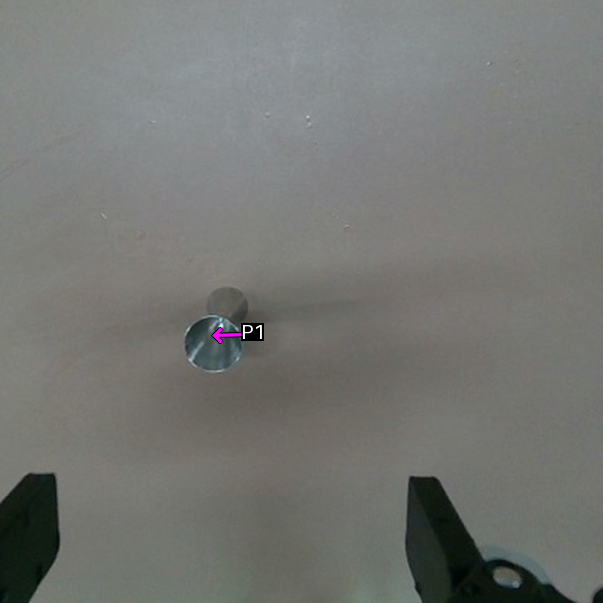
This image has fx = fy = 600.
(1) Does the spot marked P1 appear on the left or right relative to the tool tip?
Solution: My answer: left.
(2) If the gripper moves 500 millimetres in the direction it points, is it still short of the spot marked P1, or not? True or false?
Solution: false
